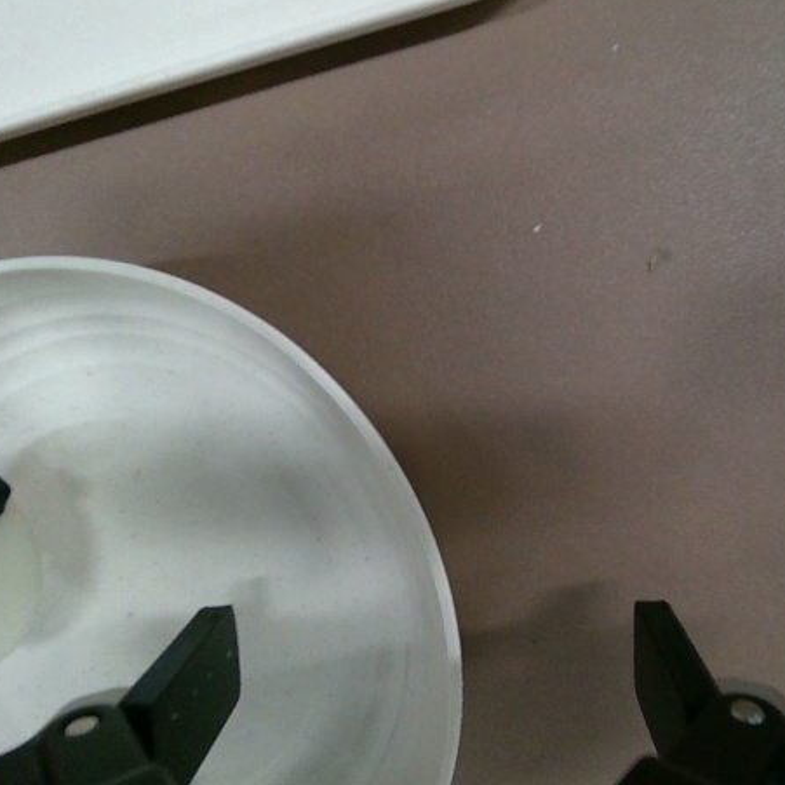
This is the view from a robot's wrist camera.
How much higher or lower than the tool line is the plate at [188, 463], as seen by the wrist camera, in inches? Tell me briefly.
Shift 1.3 inches up to line up.
State whether the plate at [188, 463] appears left or right of the gripper. Tell me briefly.
That's left.
remaining end effector advance to the plate at [188, 463], in inches? Tell me briefly.
0.7 inches ahead.
